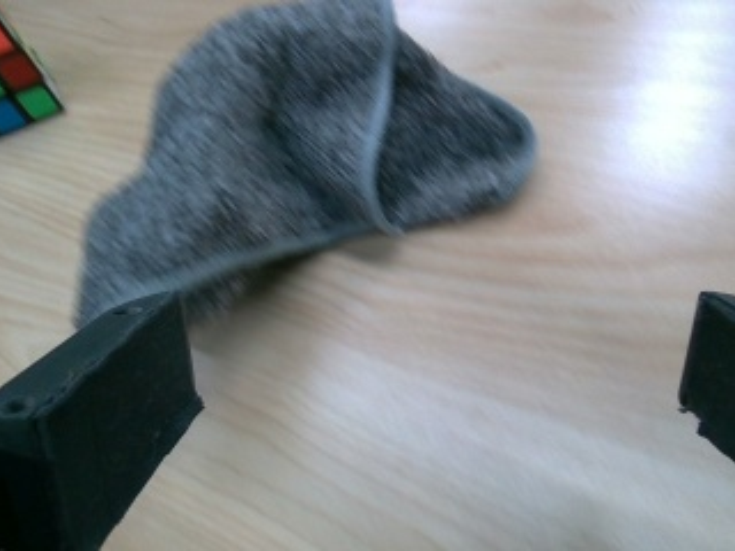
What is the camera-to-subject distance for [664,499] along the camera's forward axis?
0.12 metres

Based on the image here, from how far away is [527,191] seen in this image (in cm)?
20.0

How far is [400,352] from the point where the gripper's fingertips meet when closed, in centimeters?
5.6

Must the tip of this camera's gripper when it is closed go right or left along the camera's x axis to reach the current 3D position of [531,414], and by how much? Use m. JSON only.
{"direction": "right", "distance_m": 0.034}

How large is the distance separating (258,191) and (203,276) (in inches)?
1.38

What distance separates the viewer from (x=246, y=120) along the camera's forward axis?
0.572 ft

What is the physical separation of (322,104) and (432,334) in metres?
0.09

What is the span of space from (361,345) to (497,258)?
0.06m

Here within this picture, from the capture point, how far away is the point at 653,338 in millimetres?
152

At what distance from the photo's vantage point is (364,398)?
15.7cm

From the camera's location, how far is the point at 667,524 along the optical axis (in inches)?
4.76

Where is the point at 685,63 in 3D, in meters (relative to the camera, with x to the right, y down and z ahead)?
(0.157, -0.105, 0.236)

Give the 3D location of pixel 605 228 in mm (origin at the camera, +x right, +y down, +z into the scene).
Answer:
(89, -18, 181)

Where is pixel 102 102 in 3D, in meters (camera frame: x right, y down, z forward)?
(-0.156, -0.102, 0.301)

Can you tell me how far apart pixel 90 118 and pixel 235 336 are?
19.3 centimetres

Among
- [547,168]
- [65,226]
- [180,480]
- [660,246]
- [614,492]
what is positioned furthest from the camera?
[65,226]

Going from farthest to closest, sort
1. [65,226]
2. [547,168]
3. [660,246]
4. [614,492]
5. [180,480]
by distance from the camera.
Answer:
[65,226]
[547,168]
[660,246]
[180,480]
[614,492]

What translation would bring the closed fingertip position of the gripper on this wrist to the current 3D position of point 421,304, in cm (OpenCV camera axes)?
(0.4, 0.4, 6.3)

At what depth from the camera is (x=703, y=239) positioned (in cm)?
17.1

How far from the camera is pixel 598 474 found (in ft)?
0.43

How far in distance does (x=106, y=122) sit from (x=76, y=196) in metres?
0.06

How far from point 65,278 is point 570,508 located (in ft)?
0.68

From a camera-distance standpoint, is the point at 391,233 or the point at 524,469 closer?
the point at 524,469

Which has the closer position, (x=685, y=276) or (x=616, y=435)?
(x=616, y=435)

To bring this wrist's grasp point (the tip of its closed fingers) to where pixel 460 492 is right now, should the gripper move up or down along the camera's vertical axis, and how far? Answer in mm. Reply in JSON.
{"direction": "down", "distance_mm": 53}

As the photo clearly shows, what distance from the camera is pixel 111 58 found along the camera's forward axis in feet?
1.10
